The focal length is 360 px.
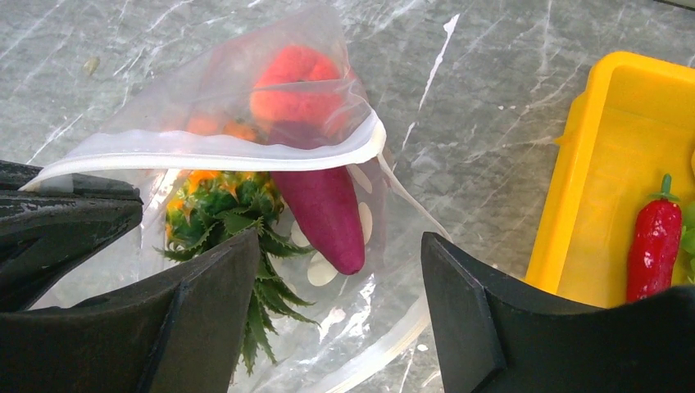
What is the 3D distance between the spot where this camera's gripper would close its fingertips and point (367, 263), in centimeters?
17.6

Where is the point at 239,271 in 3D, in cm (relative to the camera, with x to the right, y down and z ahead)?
(-4.0, 2.7, 12.6)

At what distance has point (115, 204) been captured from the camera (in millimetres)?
111

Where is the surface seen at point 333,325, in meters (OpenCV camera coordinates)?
(-0.018, 0.116, 0.316)

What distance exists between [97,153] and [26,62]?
392 mm

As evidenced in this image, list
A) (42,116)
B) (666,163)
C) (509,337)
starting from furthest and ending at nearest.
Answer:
(42,116), (666,163), (509,337)

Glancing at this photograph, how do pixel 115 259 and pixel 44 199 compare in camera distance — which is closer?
pixel 44 199

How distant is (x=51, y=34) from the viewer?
35.7 centimetres

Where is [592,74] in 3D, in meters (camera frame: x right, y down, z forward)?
(0.181, -0.092, 0.267)

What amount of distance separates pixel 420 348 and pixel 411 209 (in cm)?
12.2

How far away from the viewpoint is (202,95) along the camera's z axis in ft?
1.112

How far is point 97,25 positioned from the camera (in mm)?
355

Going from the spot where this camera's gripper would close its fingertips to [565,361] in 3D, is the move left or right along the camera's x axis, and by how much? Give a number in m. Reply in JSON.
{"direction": "right", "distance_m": 0.038}

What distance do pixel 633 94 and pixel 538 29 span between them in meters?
0.101

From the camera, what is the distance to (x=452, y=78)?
331mm

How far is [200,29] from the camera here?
1.144 feet

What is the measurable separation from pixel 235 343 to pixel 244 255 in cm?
3.0

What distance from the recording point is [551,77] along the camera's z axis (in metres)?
0.326

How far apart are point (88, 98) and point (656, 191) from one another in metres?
0.538

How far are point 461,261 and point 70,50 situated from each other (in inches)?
17.16

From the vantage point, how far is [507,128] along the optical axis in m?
0.324

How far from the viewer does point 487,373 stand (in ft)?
0.252

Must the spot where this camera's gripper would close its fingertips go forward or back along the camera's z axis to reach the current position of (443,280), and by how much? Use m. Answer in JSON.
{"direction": "back", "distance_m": 0.036}

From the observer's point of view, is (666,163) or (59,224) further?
(666,163)

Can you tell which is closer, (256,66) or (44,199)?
(44,199)

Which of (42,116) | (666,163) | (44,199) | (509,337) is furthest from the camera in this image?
(42,116)

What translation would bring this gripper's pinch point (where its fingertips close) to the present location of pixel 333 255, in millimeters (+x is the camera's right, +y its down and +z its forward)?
(-7, 19, 73)
